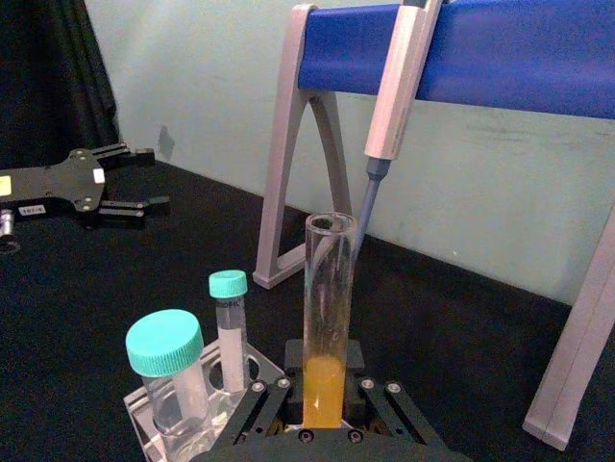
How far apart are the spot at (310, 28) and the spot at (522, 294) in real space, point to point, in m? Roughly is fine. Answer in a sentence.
The distance separating the spot at (310, 28) and the spot at (522, 294) is roughly 0.34 m.
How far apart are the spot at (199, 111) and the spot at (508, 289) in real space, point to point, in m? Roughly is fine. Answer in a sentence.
The distance separating the spot at (199, 111) and the spot at (508, 289) is roughly 0.56 m.
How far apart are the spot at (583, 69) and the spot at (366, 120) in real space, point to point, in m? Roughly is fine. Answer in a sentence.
The distance separating the spot at (583, 69) and the spot at (366, 120) is roughly 0.26 m.
